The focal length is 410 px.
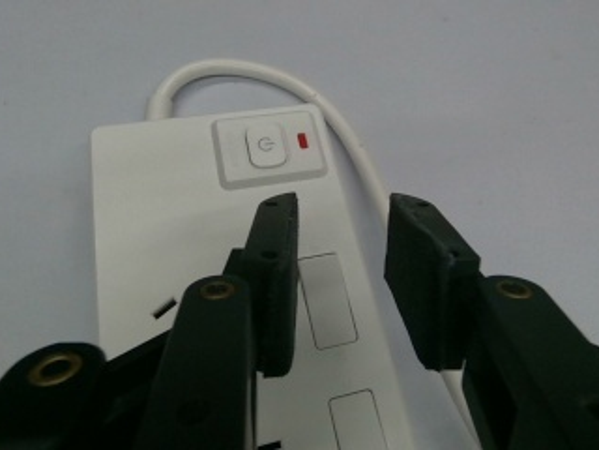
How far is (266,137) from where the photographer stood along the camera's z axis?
0.148 m

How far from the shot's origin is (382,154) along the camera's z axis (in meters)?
0.180

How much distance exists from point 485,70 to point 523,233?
0.295 feet

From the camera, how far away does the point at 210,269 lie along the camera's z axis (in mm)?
131

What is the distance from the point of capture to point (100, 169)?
141mm

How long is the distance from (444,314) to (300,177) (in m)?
0.080

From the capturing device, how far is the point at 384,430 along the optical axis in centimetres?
11.6

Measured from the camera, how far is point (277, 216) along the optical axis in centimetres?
9.7

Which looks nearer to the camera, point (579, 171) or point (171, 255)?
point (171, 255)

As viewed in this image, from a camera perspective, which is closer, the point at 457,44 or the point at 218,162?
the point at 218,162

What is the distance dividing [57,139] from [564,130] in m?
0.233

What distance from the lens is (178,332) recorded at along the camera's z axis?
0.064m

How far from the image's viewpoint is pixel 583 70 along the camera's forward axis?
21.1 cm

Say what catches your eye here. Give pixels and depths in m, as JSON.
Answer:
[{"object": "power switch", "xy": [266, 149], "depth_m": 0.146}]

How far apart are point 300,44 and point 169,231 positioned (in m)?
0.121

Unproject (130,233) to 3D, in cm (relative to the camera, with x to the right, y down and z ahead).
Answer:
(-5.4, 0.3, 13.3)

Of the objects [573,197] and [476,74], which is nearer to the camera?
[573,197]

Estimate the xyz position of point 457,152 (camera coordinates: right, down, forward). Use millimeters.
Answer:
(73, -33, 185)
